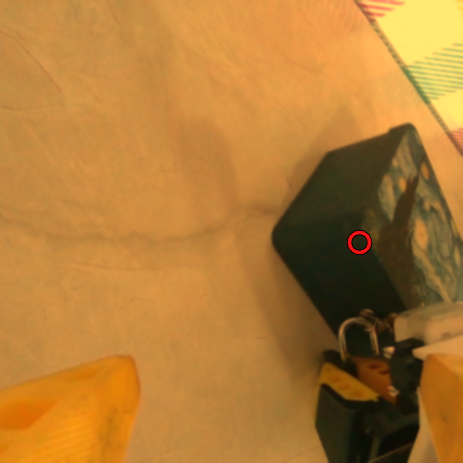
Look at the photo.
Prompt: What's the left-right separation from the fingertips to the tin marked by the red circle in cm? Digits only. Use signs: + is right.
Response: 4.8

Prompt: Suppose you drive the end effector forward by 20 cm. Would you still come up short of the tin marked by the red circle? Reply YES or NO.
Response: NO

